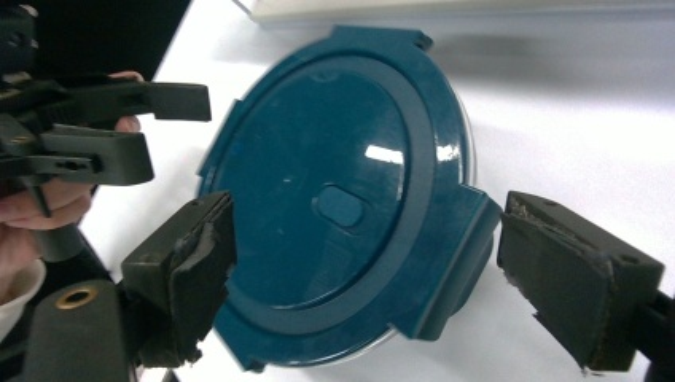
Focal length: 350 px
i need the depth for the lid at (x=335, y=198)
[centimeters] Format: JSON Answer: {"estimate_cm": 13}
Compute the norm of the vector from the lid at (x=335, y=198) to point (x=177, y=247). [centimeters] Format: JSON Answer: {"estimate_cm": 7}
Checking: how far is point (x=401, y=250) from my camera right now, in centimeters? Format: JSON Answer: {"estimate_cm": 11}
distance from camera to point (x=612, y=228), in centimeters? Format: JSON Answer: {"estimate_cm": 14}
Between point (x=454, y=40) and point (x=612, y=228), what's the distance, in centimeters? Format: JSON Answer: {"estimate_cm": 13}
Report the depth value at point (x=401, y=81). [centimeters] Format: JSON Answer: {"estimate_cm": 13}
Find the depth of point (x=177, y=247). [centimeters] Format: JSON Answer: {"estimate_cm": 7}
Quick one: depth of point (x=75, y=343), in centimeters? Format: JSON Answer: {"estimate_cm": 5}
